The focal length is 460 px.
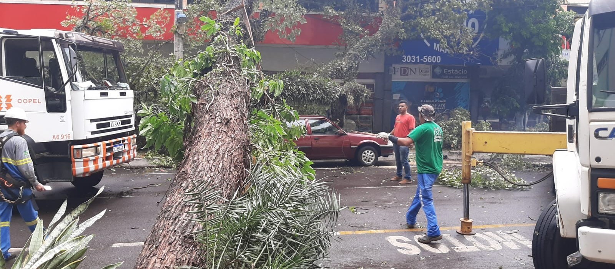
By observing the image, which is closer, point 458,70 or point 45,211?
point 45,211

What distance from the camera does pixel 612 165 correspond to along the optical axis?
10.0ft

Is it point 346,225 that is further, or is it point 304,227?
point 346,225

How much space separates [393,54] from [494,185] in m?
8.41

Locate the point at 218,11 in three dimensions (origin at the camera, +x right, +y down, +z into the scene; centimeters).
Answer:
(-251, -348, 1291)

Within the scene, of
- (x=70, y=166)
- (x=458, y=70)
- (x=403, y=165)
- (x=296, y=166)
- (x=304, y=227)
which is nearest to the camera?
(x=304, y=227)

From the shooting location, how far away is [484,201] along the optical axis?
28.0 feet

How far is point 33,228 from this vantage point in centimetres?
556

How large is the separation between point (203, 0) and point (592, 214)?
12989mm

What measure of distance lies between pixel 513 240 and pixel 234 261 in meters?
4.57

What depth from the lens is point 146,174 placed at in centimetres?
1141

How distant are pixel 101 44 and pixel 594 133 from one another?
856cm

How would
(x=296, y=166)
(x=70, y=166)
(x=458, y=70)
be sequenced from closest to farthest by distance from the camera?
(x=296, y=166)
(x=70, y=166)
(x=458, y=70)

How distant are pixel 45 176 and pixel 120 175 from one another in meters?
3.76

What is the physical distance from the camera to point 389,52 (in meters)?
16.9

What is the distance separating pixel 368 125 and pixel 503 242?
39.3 feet

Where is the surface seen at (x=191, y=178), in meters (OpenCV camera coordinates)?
(-0.92, 0.35, 3.61)

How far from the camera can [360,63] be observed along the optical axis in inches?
677

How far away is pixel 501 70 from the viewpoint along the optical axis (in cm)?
1823

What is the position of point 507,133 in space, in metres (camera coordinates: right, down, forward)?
(2.38, -0.01, 5.41)

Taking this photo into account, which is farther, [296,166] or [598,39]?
[296,166]

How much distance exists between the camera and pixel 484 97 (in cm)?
1920

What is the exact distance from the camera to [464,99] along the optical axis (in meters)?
19.0
